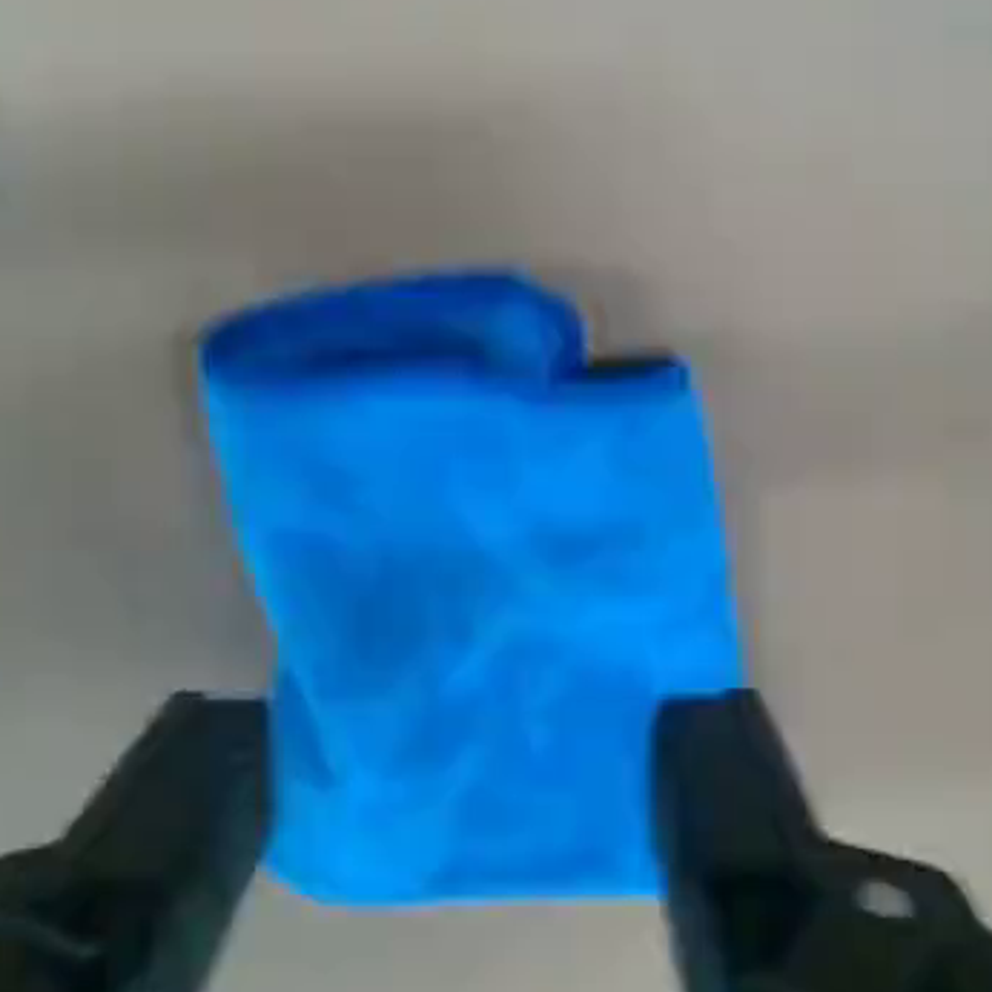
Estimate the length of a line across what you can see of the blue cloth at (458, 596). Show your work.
Real span ≈ 10.2 cm
Edges: (273, 623), (724, 558)
Span in pixels = √((724 − 273)² + (623 − 558)²) = 456 px
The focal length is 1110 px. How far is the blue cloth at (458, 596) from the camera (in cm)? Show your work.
Depth = focal length × real span ÷ span in pixels = 1110 × 10.2 ÷ 456 = 24.8 cm
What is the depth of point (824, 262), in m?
0.256
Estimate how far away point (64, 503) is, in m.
0.267
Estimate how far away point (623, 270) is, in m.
0.254
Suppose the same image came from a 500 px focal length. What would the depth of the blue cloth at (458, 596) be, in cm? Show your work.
Depth = focal length × real span ÷ span in pixels = 500 × 10.2 ÷ 456 = 11.2 cm
